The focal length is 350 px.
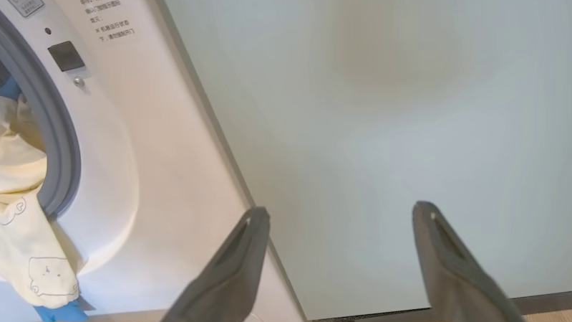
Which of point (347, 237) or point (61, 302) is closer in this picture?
point (347, 237)

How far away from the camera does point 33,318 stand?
57.7 centimetres

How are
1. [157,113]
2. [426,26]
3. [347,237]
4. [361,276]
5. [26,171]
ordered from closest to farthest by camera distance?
[426,26] < [157,113] < [347,237] < [361,276] < [26,171]

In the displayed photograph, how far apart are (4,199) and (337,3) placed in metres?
0.46

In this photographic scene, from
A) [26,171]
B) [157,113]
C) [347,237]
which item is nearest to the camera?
[157,113]

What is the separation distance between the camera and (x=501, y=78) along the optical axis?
0.26m

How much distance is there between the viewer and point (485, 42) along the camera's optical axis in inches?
9.69

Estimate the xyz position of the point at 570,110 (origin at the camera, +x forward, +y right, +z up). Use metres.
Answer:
(0.264, 0.244, 0.045)

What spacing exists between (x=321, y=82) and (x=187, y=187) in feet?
0.58

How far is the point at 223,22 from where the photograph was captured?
0.27 meters

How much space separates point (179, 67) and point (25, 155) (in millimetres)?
304

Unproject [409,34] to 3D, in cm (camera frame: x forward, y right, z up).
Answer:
(25.3, 9.2, 9.5)

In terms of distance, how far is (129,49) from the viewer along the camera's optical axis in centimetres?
29.4

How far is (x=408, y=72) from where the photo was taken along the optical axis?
0.882 feet

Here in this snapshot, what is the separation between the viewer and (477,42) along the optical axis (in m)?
0.25

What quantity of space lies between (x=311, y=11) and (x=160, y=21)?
0.373 ft

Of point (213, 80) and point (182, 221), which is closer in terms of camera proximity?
point (213, 80)

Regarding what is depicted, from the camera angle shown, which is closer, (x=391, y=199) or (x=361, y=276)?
(x=391, y=199)

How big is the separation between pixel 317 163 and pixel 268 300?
0.786 ft

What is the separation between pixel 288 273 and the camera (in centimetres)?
43.3

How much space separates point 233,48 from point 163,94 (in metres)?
0.07

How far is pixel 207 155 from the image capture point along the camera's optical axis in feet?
1.13

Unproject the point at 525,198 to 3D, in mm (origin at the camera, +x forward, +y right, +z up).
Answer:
(322, 245, -38)
